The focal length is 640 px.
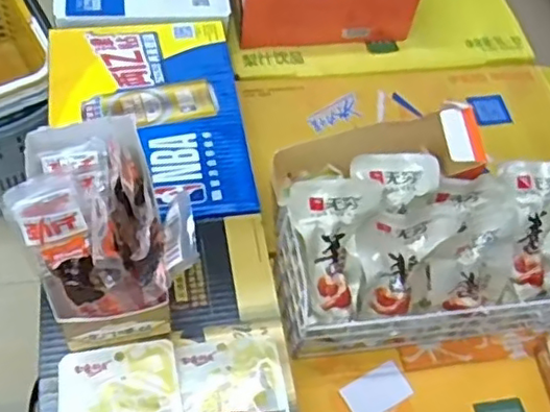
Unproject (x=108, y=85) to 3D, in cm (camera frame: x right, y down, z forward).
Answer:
(-18.0, -13.1, 68.2)

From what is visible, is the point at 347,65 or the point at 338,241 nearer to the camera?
the point at 338,241

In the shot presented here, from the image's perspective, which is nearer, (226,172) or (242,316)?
(242,316)

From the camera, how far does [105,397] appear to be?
0.492 m

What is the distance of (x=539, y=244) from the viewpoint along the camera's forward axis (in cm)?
60.7

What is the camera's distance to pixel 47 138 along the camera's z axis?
49.0 cm

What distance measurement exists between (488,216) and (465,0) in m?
0.482

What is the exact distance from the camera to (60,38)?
0.709m

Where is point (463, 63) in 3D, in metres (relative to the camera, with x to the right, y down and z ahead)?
(0.240, -0.183, 0.839)

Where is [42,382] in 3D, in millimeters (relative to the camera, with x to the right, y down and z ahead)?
(-186, 141, 503)

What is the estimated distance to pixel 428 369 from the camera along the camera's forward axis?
23.57 inches

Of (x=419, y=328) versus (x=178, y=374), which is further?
(x=419, y=328)

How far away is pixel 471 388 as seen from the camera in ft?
1.961

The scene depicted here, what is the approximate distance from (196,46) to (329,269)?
332 mm

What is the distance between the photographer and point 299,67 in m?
0.803

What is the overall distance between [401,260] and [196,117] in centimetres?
27.5

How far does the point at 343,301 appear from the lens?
0.554 m

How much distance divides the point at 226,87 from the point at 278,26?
13.1 centimetres

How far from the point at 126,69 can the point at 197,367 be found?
13.84 inches

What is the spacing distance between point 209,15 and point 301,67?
130 mm

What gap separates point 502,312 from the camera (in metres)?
0.584

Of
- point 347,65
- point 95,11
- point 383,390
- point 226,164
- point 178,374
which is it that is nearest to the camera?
point 178,374

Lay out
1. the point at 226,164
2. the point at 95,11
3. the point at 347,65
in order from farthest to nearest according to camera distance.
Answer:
the point at 347,65 → the point at 95,11 → the point at 226,164
